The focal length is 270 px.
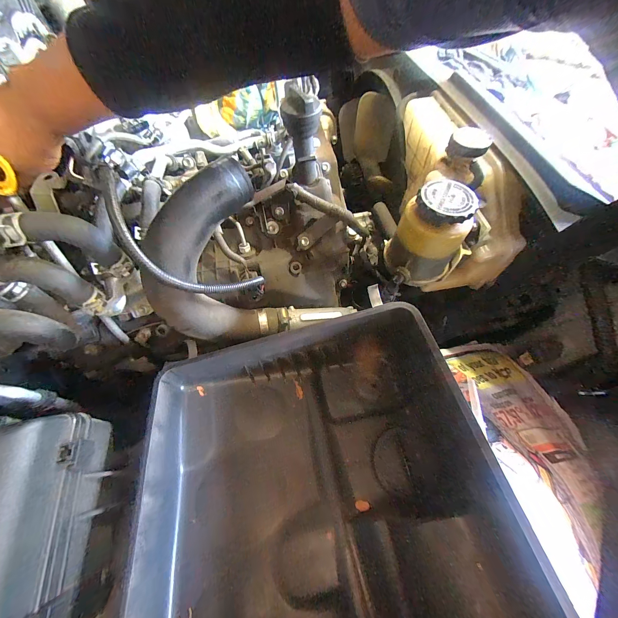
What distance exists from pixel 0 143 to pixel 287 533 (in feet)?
1.695

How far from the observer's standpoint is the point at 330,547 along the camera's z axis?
0.882 ft

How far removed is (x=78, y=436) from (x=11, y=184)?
238 mm

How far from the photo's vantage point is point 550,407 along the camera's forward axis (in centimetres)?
41.4

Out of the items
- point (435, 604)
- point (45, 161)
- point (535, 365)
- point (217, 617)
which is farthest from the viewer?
point (535, 365)

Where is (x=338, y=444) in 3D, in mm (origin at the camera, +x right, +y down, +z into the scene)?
(38, 173, 340)

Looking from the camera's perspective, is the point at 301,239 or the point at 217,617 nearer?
the point at 217,617

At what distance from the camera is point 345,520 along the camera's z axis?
0.935 feet

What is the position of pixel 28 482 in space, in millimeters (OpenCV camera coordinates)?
(-222, 137, 211)

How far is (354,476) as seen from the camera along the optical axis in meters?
0.316

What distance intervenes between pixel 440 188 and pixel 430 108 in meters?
0.228

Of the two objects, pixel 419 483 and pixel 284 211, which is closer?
pixel 419 483

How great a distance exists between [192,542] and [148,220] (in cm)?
35.9

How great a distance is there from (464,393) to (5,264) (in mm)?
470

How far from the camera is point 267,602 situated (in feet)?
0.818

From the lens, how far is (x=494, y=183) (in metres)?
0.353

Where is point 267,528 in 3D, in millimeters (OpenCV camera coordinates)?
(-44, 232, 282)

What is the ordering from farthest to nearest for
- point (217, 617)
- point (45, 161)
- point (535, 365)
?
point (535, 365)
point (45, 161)
point (217, 617)

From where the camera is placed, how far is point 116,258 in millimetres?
280

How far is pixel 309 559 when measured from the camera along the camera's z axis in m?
0.265

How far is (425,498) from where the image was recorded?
0.926 ft

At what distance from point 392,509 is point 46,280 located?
0.412 m

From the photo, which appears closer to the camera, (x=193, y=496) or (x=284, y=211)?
(x=193, y=496)
